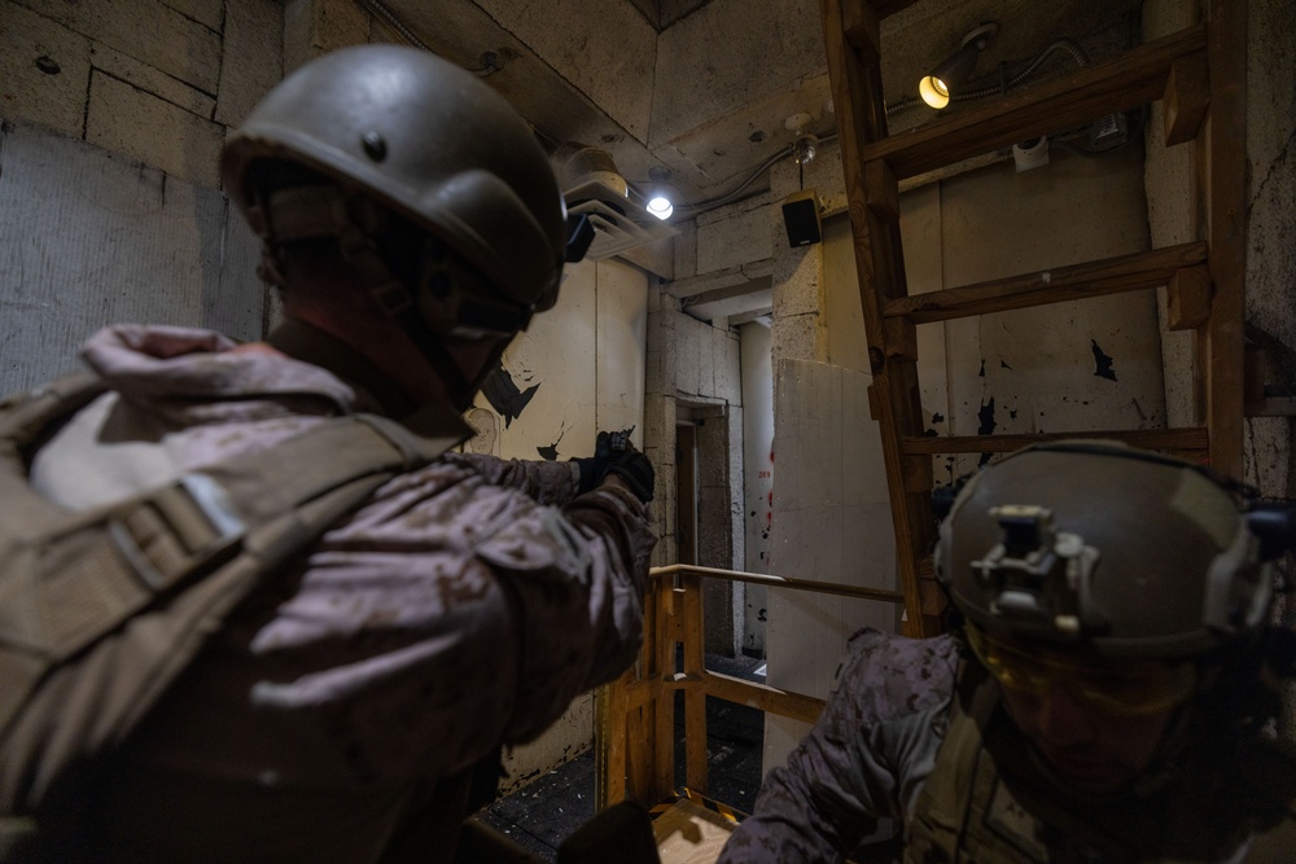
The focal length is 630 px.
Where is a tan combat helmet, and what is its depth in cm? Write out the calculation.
Location: (414, 180)
Opposite edges: (266, 97), (556, 289)
Size in pixels = sqrt((556 - 266)^2 + (289 - 97)^2) = 348 px
True size ≈ 27.6 cm
Distance from the camera = focal length * true size / size in pixels = 630 * 27.6 / 348 = 50.0 cm
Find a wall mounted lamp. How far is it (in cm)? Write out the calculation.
Location: (955, 68)
Opposite edges: (925, 101), (994, 22)
Size in pixels = sqrt((994 - 925)^2 + (101 - 22)^2) = 105 px
True size ≈ 20.0 cm
Distance from the camera = focal length * true size / size in pixels = 630 * 20.0 / 105 = 120.0 cm
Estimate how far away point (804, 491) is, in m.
1.361
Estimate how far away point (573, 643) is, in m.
0.448
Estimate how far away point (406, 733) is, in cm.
39.1
